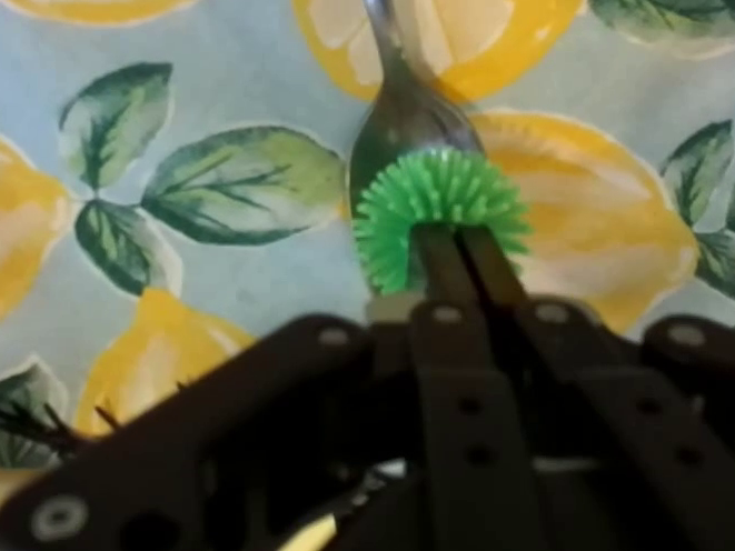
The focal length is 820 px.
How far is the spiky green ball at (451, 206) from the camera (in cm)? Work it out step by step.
Real span ~ 3.7 cm
Edges: (355, 237), (516, 187)
Span in pixels = sqrt((516 - 355)**2 + (237 - 187)**2) = 169 px
Depth = focal length * real span / span in pixels = 820 * 3.7 / 169 = 18.0 cm
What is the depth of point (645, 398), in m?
0.099
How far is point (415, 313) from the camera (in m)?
0.128
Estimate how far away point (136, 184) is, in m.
0.220
